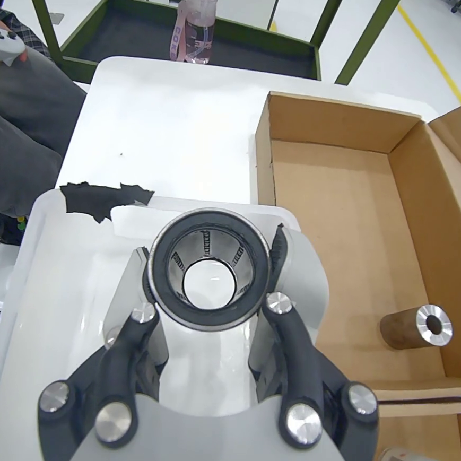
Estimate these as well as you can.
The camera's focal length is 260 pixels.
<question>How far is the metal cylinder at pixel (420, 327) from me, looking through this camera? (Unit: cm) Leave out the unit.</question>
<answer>22.1</answer>
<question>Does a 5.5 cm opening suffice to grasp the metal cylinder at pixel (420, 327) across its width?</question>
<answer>Yes</answer>
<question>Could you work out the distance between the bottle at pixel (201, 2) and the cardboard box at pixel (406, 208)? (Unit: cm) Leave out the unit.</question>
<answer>64.1</answer>
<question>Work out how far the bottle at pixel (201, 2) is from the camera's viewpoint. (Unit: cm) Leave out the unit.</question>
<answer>56.1</answer>
